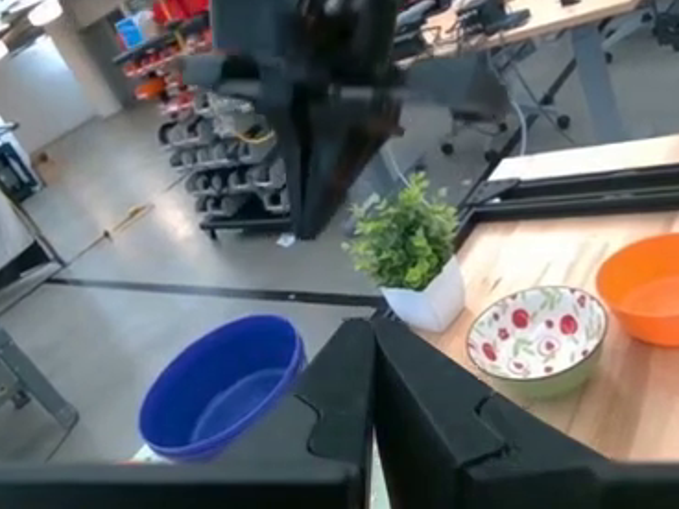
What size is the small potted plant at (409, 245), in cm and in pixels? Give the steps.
True span ≈ 15.3 cm
Edges: (378, 203), (459, 310)
Span in pixels = √((459 - 378)² + (310 - 203)²) = 134 px
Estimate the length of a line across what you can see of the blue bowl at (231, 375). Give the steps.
True span ≈ 12.5 cm
Edges: (149, 445), (290, 325)
Span in pixels = √((290 - 149)² + (445 - 325)²) = 185 px
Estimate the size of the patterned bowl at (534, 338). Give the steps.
True span ≈ 11.3 cm
Edges: (467, 342), (600, 342)
Span in pixels = 600 - 467 = 133 px
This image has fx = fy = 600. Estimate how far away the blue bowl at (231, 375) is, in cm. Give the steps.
Depth = focal length · true span / span in pixels = 600 · 12.5 / 185 = 40.5 cm
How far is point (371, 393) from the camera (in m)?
0.078
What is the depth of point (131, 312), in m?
3.416
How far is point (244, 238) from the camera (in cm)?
369.7
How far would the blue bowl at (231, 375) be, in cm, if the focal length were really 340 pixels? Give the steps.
Depth = focal length · true span / span in pixels = 340 · 12.5 / 185 = 23.0 cm
